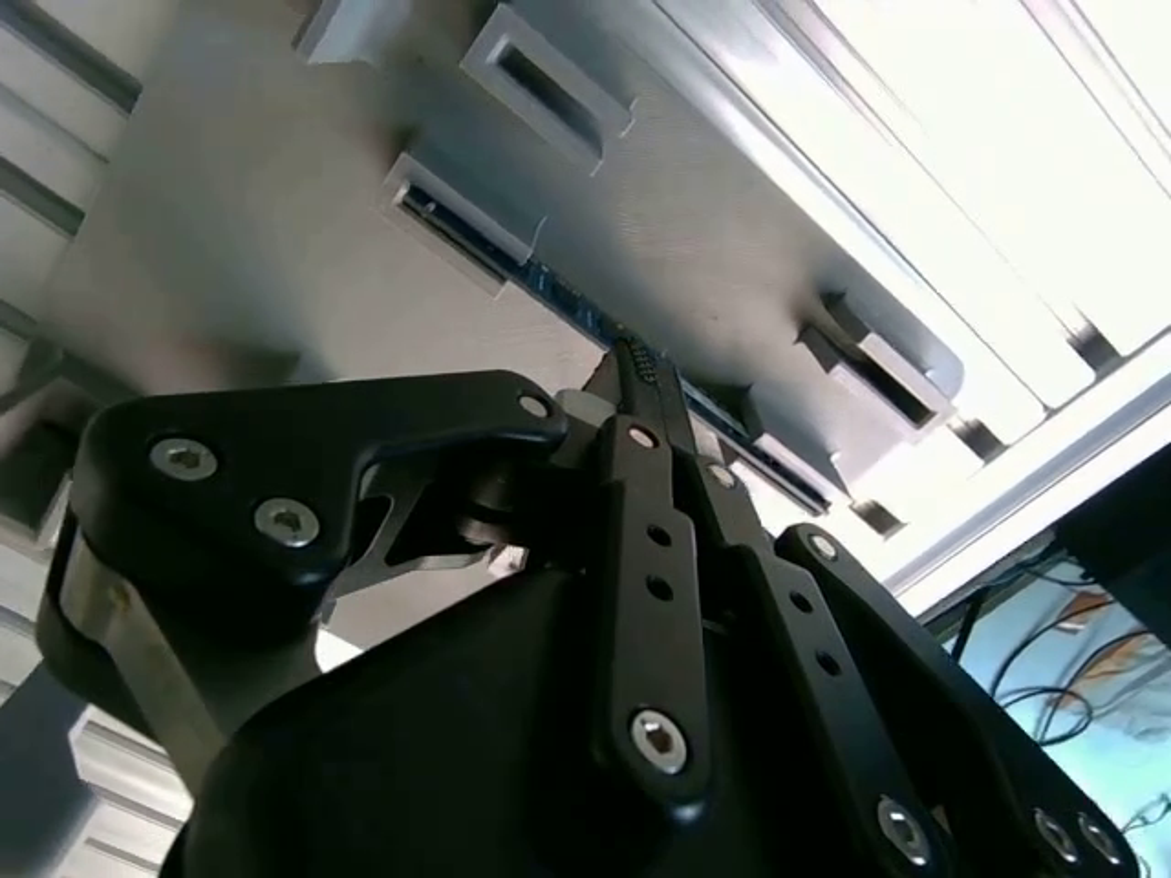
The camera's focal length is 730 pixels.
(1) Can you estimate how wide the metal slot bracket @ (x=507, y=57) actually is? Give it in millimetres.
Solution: 15mm
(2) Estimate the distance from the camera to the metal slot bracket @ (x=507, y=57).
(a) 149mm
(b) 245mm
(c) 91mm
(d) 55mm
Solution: (a)
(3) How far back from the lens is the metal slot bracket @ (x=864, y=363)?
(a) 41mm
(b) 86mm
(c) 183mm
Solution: (c)
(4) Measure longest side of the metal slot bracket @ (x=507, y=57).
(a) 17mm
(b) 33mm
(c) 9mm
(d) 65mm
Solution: (b)
